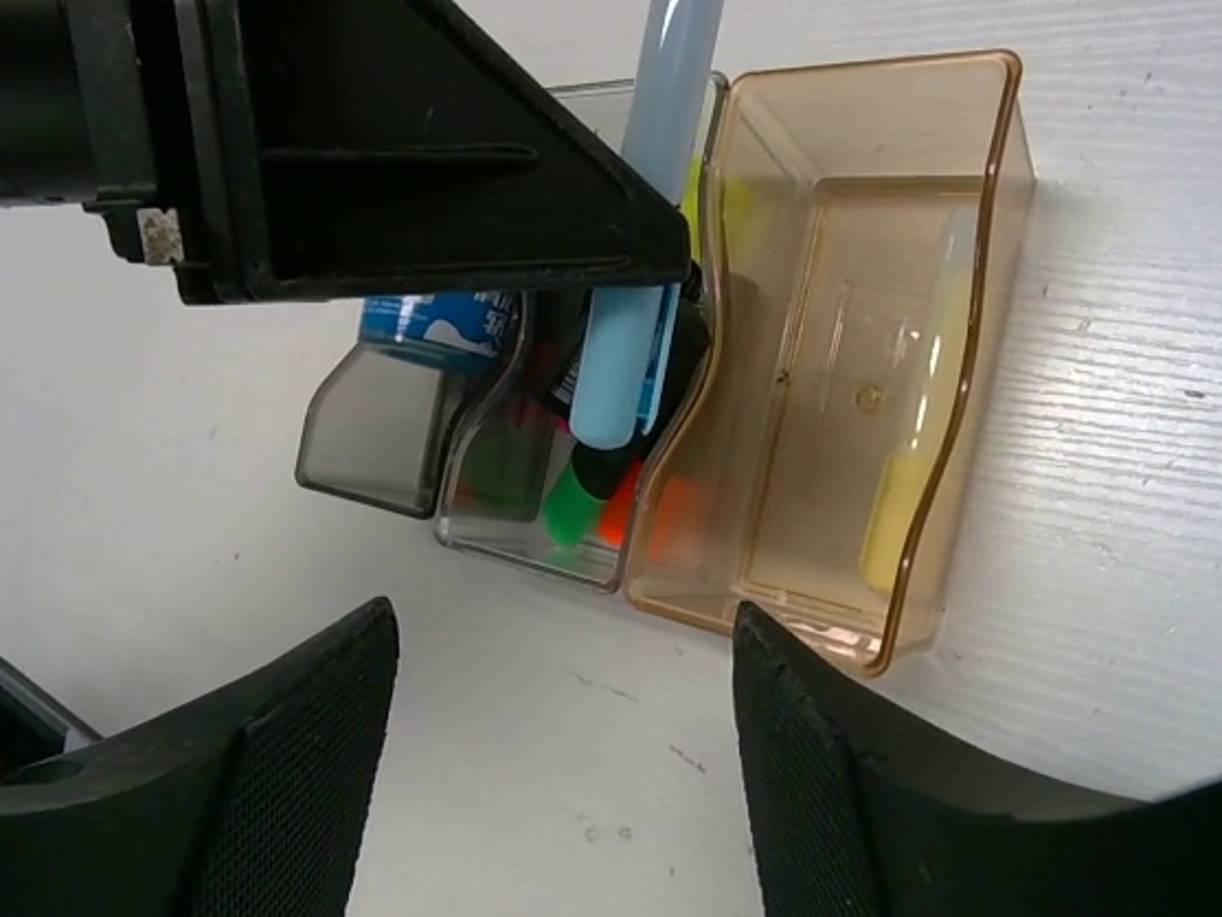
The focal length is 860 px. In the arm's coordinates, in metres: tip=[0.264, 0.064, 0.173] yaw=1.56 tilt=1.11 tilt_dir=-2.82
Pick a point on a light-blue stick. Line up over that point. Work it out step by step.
Light-blue stick: at (683, 16)
Where the gripper would land: (848, 624)
Offset right in the picture ≈ 0.017 m, after correcting for the viewing angle (in raw pixels, the point is left of the landing spot)
Offset up in the picture ≈ 0.115 m
Picture right, in the arm's axes = (cos(yaw), sin(yaw)) = (cos(1.56), sin(1.56)) = (0.011, 1.000)
Picture up, in the arm's axes = (-sin(yaw), cos(yaw)) = (-1.000, 0.011)
Move = offset right · picture right + offset up · picture up = 0.017 · (0.011, 1.000) + 0.115 · (-1.000, 0.011) = (-0.115, 0.018) m
Target = tip + move = (0.264, 0.064) + (-0.115, 0.018) = (0.149, 0.082) m
Length of the move = √((-0.115)² + 0.018²) = 0.116 m
Lined up to begin with (within 0.02 m)? 0.116 ≥ 0.02, so no
